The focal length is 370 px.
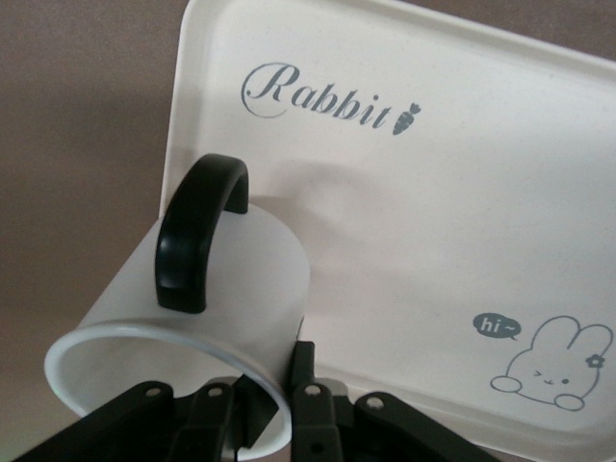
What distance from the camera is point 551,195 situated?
18.5 cm

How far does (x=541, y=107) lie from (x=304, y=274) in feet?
0.443

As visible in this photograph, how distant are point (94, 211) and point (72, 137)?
0.141 ft

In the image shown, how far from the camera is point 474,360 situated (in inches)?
8.84

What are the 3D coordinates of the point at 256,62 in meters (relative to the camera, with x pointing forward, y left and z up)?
(0.177, 0.026, 0.082)

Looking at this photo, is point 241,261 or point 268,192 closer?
point 241,261

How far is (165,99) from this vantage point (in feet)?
0.628

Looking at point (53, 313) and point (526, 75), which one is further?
point (53, 313)

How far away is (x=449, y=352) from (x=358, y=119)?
5.79 inches

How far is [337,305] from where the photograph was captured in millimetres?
219

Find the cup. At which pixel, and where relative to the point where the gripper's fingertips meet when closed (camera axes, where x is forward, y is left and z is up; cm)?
[182,319], offset (-4.5, 3.1, 3.5)

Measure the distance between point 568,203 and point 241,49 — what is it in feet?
0.583

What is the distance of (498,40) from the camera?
16.3 cm

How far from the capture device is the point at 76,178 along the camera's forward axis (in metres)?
0.213

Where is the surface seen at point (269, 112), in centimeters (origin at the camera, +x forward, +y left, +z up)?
(18.5, 2.1, 6.1)

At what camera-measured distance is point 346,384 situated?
0.238m

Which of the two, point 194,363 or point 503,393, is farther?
point 503,393

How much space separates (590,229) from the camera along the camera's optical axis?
0.189 m
